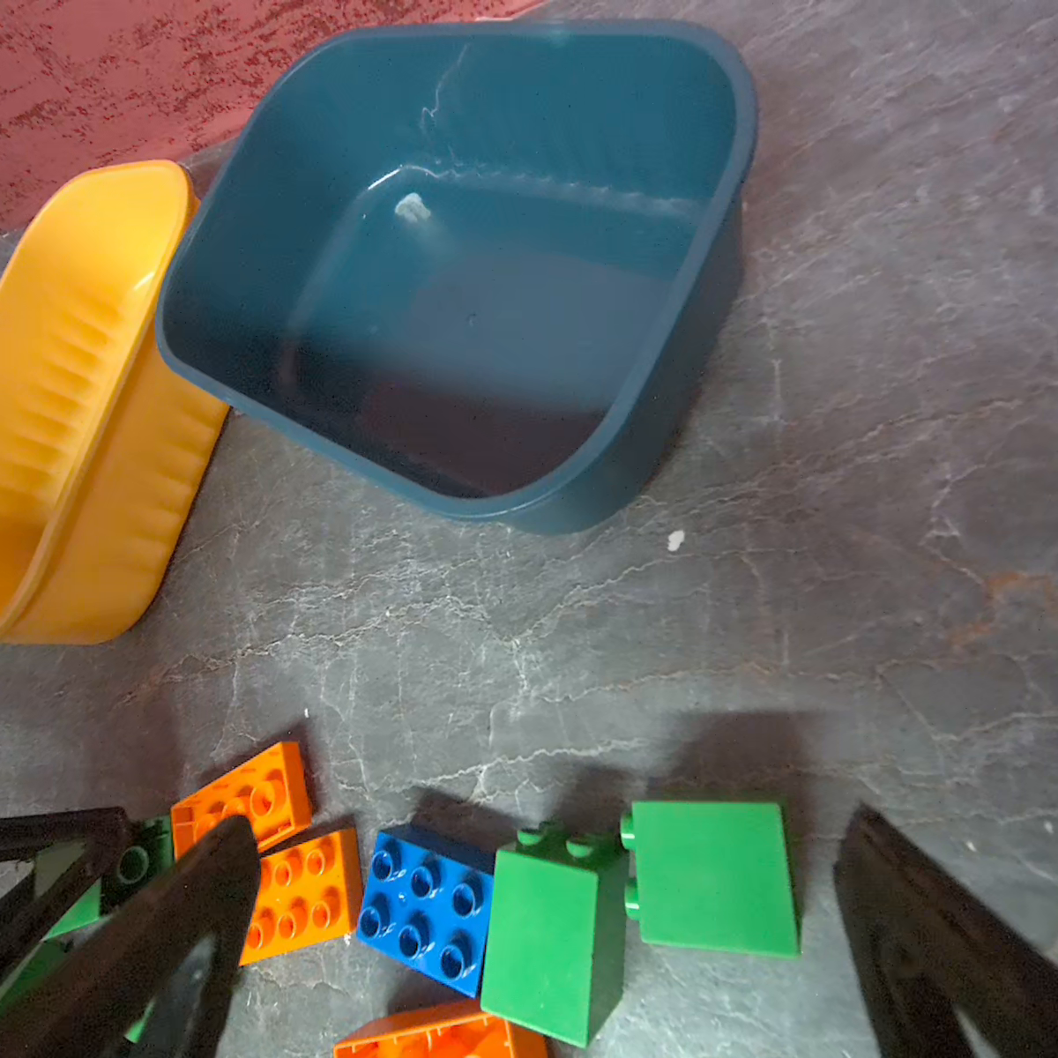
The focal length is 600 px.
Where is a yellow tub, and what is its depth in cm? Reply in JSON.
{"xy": [59, 402], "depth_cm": 37.9}
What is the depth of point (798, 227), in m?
0.22
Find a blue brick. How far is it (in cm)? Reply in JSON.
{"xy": [423, 920], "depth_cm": 19.5}
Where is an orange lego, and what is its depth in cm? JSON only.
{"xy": [259, 791], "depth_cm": 24.1}
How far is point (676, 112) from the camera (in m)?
0.21
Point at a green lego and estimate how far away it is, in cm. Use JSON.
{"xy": [559, 912], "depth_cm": 16.8}
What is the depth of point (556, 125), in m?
0.24
